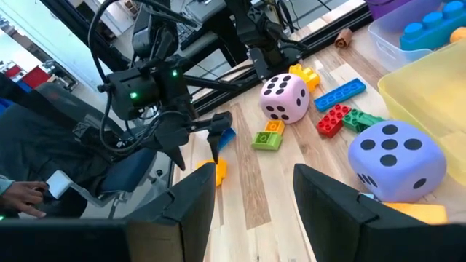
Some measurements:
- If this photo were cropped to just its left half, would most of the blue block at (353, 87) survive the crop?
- No
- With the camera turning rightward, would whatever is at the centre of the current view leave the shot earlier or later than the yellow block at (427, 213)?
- Earlier
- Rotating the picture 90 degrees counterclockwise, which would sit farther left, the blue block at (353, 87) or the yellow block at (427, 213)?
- The blue block
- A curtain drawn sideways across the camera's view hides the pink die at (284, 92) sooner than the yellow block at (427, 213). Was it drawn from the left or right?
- Left
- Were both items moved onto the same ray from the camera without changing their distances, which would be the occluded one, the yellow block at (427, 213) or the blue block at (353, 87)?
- The blue block
